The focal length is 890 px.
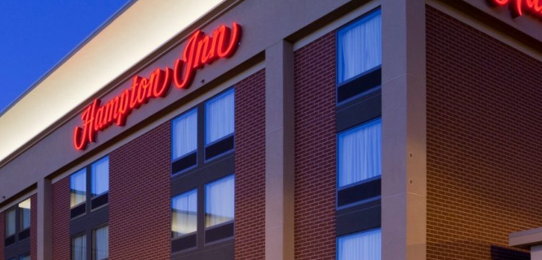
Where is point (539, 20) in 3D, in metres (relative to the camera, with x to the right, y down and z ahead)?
(8.39, -3.42, 29.39)

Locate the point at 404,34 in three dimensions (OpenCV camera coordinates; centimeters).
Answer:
(353, -254, 2455)

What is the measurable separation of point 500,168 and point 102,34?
17446 mm

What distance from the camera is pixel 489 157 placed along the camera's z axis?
27372 millimetres

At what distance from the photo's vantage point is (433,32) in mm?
25909

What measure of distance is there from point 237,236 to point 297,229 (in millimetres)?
2947

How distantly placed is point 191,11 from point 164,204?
7.46 metres

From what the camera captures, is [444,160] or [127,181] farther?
[127,181]

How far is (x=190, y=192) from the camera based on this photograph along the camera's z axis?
32.7 m

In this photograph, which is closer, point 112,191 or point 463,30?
point 463,30

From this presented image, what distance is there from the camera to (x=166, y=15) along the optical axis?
113 ft

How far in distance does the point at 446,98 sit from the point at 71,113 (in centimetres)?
2072

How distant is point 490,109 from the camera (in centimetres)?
2779

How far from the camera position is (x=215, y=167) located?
1240 inches

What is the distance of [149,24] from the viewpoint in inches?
1386

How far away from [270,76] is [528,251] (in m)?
9.64

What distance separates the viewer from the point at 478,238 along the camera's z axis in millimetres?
26473

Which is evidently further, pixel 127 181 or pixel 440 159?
pixel 127 181

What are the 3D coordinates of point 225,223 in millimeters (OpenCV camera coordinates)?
(-1600, 3254, 30712)

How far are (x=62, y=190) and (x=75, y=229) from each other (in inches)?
99.8

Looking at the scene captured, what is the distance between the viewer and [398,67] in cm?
2466
